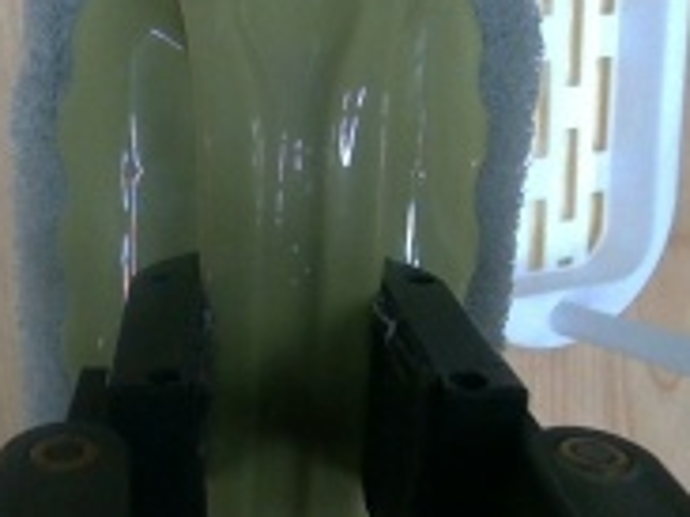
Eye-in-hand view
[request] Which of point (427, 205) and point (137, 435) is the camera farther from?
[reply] Given point (427, 205) and point (137, 435), the farther one from the lens is point (427, 205).
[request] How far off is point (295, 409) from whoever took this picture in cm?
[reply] Point (295, 409) is at a depth of 9.3 centimeters.
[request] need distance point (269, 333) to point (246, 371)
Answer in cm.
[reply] The distance of point (269, 333) from point (246, 371) is about 0.5 centimeters.
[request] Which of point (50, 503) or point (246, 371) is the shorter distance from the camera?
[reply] Comparing point (50, 503) and point (246, 371), the smaller distance from the camera belongs to point (50, 503).
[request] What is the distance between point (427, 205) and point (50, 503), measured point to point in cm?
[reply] The actual distance between point (427, 205) and point (50, 503) is close to 6.2 centimeters.
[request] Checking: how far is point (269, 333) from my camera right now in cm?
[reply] Point (269, 333) has a depth from the camera of 9.1 centimeters.
